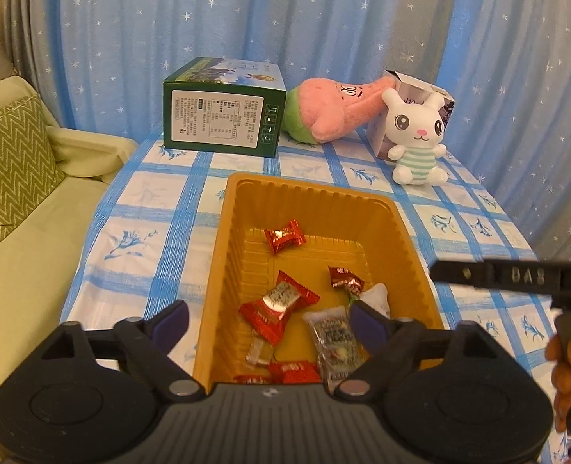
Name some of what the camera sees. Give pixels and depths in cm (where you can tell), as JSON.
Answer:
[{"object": "zigzag cushion", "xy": [4, 159]}, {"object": "small carton", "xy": [414, 88], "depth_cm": 48.7}, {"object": "orange tray", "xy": [215, 276], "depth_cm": 23.1}, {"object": "white packet", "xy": [375, 299]}]

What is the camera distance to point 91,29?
2.179 ft

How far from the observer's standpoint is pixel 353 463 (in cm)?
3.8

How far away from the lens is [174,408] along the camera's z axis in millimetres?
50

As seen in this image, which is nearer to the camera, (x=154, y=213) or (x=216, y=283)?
(x=216, y=283)

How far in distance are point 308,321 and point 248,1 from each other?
2.602 ft

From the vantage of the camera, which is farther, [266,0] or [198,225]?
[266,0]

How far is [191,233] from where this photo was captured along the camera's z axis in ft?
1.127

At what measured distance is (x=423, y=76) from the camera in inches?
24.83

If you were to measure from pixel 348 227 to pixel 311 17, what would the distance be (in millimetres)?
604

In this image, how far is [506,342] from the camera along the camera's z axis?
0.989ft

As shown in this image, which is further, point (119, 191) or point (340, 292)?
point (119, 191)

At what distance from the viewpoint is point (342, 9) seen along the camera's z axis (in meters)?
0.600

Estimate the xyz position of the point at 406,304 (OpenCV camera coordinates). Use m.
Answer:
(0.127, 0.076, 0.279)

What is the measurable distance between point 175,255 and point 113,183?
0.585 feet

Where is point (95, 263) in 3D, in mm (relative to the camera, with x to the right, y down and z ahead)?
(-211, 35, 274)

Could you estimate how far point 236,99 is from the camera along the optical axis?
0.429 meters

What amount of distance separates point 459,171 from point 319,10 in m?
0.561
